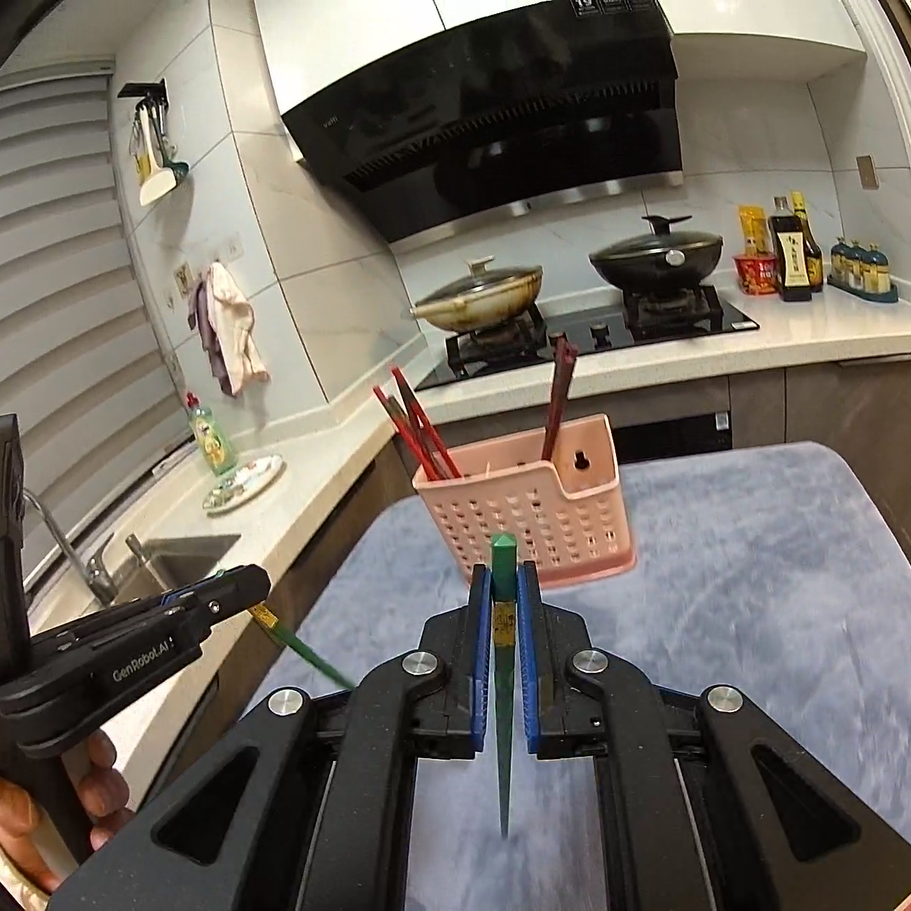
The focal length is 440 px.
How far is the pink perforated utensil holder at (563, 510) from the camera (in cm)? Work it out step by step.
Actual size ≈ 17.9 cm
Edges: (440, 532), (621, 491)
Size in the image = sqrt((621 - 440)^2 + (532 - 491)^2) = 186 px
Distance = focal length * actual size / size in the image = 440 * 17.9 / 186 = 42.3 cm
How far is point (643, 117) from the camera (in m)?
0.770
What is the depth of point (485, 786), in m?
0.266
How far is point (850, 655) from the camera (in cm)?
24.1
